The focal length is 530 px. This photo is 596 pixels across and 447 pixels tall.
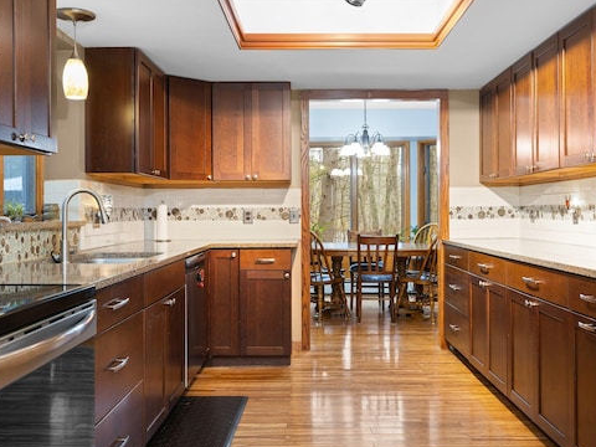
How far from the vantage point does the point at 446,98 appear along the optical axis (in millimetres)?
4371

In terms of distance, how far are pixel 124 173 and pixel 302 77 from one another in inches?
59.5

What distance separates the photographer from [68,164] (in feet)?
10.8

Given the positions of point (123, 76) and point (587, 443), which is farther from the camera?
point (123, 76)

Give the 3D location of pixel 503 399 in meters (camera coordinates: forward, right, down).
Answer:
(3.17, 1.24, 1.06)

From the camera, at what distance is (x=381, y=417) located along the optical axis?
2.90m

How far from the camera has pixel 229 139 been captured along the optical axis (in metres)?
4.17

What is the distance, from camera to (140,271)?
7.45 feet

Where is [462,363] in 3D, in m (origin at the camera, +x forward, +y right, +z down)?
(3.95, 1.23, 1.05)

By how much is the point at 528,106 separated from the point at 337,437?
239cm

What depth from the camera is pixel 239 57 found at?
3.51 metres

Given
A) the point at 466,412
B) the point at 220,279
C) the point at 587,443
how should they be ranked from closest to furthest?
1. the point at 587,443
2. the point at 466,412
3. the point at 220,279

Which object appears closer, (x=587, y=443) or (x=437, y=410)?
(x=587, y=443)

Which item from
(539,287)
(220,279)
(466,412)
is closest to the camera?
(539,287)

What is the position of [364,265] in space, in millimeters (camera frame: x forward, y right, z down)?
(6180, 777, 486)

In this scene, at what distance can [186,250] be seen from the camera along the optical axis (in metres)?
3.29

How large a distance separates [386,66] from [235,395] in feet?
7.93

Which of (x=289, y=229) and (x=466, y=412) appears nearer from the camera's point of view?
(x=466, y=412)

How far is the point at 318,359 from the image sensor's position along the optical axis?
160 inches

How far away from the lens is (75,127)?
3.31m

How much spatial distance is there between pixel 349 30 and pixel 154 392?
241 cm

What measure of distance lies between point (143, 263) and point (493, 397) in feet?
7.30

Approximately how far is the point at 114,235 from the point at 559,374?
2863 mm
